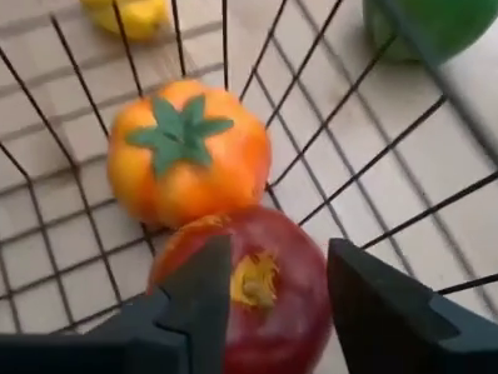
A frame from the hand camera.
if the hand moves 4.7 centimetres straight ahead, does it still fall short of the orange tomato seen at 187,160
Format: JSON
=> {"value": true}
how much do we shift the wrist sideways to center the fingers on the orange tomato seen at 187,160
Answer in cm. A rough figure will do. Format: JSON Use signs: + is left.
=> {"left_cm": 4}
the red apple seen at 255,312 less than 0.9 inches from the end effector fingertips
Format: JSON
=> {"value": false}
